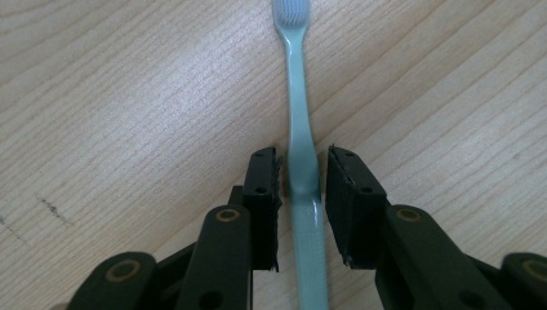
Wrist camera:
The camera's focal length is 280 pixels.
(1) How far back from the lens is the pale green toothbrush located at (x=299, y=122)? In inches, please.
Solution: approximately 4.0 in
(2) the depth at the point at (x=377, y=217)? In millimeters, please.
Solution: approximately 74 mm
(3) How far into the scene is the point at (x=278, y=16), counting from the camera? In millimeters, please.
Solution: approximately 97 mm
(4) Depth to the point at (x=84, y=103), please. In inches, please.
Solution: approximately 4.2 in
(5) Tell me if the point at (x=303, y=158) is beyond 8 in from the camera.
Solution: no
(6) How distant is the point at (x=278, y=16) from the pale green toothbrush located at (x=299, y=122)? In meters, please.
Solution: approximately 0.038 m
